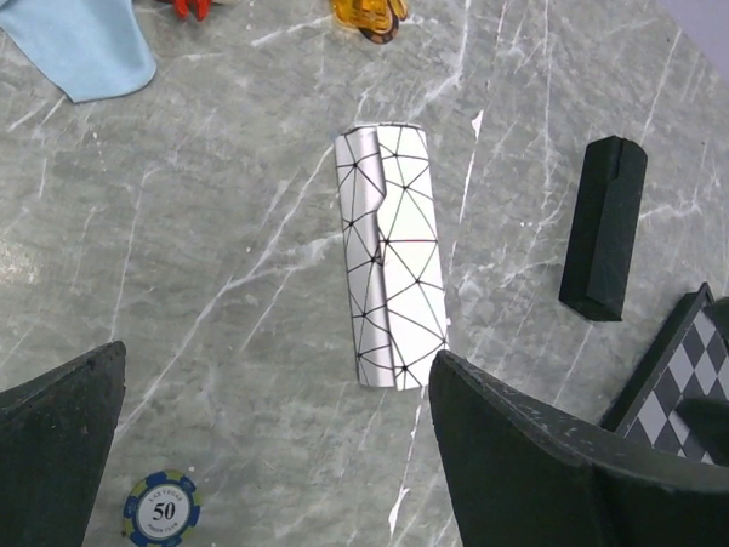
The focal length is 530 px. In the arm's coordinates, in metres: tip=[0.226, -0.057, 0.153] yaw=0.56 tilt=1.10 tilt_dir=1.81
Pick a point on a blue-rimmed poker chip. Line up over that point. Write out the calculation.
Blue-rimmed poker chip: pixel (164, 503)
Where the gripper would land: (140, 355)
Offset right in the image ≈ 0.015 m
Offset up in the image ≈ -0.076 m
Image right, in the arm's axes = (cos(yaw), sin(yaw)) = (cos(0.56), sin(0.56)) = (0.847, 0.531)
Image up, in the arm's axes = (-sin(yaw), cos(yaw)) = (-0.531, 0.847)
Move = offset right × image right + offset up × image up = 0.015 × (0.847, 0.531) + (-0.076) × (-0.531, 0.847) = (0.053, -0.056) m
Target = tip + move = (0.226, -0.057) + (0.053, -0.056) = (0.279, -0.113) m
Length of the move = √(0.053² + (-0.056)²) = 0.077 m
Lined up already (within 0.02 m)? 0.077 ≥ 0.02, so no
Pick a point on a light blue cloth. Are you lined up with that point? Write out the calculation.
Light blue cloth: pixel (78, 36)
Where the gripper would land: (140, 355)
Offset right in the image ≈ -0.042 m
Offset up in the image ≈ 0.159 m
Image right, in the arm's axes = (cos(yaw), sin(yaw)) = (cos(0.56), sin(0.56)) = (0.847, 0.531)
Image up, in the arm's axes = (-sin(yaw), cos(yaw)) = (-0.531, 0.847)
Move = offset right × image right + offset up × image up = -0.042 × (0.847, 0.531) + 0.159 × (-0.531, 0.847) = (-0.120, 0.112) m
Target = tip + move = (0.226, -0.057) + (-0.120, 0.112) = (0.106, 0.055) m
Length of the move = √((-0.120)² + 0.112²) = 0.164 m
Lined up (within 0.02 m)? 0.164 ≥ 0.02, so no
